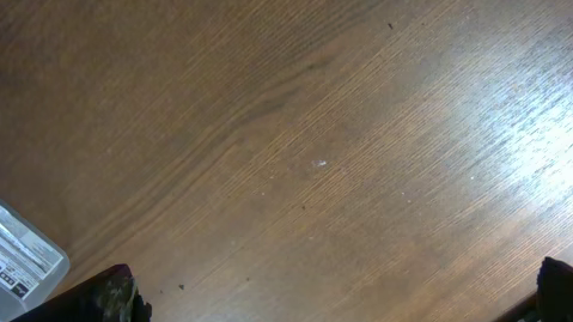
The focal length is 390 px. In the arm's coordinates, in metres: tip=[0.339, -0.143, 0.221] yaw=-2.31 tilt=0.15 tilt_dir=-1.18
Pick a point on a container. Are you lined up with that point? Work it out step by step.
Container: pixel (5, 265)
Spot straight below the gripper: (304, 106)
Gap right in the picture ~ -0.219 m
Gap up in the picture ~ -0.104 m
Picture right, in the arm's axes = (cos(yaw), sin(yaw)) = (cos(-2.31), sin(-2.31)) = (-0.674, -0.739)
Picture up, in the arm's axes = (-sin(yaw), cos(yaw)) = (0.739, -0.674)
Move = gap right * picture right + gap up * picture up = -0.219 * (-0.674, -0.739) + (-0.104) * (0.739, -0.674) = (0.071, 0.232) m
New position = tip + move = (0.339, -0.143) + (0.071, 0.232) = (0.410, 0.089) m
Length of the move = sqrt(0.071**2 + 0.232**2) = 0.243 m
Lined up (within 0.02 m)? 0.243 >= 0.02, so no
